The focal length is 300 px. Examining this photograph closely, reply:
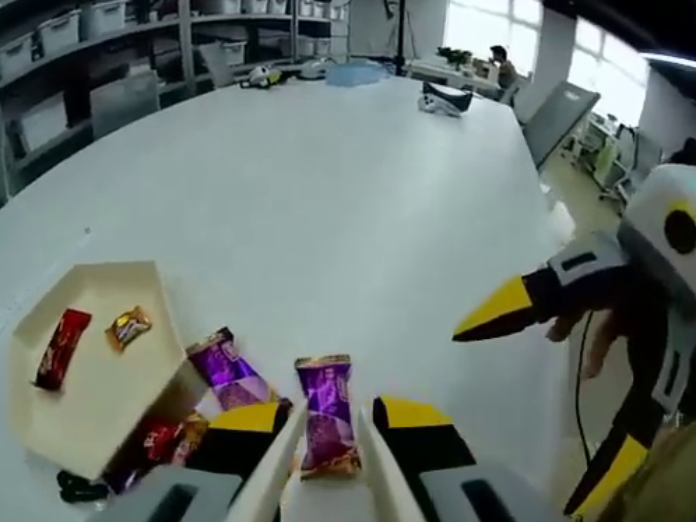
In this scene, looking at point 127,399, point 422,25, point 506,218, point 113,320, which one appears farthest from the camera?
point 422,25

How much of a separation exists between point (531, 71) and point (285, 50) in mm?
3936

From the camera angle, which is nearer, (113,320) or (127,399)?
(127,399)

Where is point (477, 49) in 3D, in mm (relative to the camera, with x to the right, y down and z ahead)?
(2220, -3515, 3627)

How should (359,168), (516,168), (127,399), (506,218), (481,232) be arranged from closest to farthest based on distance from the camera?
(127,399) < (481,232) < (506,218) < (359,168) < (516,168)

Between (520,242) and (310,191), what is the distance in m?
0.291

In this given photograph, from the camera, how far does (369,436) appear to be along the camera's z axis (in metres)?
0.081

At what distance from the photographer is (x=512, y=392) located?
197 millimetres

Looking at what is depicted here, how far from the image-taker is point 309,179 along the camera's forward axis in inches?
16.29

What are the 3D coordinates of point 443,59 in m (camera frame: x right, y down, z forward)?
(1.167, -2.368, 2.747)

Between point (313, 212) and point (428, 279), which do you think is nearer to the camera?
point (428, 279)

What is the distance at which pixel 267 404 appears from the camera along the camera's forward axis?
9.6cm

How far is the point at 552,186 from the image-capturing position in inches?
95.58

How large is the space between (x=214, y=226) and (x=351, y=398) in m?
0.248

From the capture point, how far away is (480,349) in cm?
22.7

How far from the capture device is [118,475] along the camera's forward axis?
11.0 centimetres

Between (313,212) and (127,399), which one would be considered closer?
(127,399)

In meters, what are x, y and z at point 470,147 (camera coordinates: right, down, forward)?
(0.281, -0.259, 0.597)

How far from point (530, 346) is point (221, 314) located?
28.2 cm

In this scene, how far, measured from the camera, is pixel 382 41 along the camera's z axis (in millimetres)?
3671

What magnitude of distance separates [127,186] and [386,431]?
1.764 ft

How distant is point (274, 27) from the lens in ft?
8.773

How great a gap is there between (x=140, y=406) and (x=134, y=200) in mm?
339
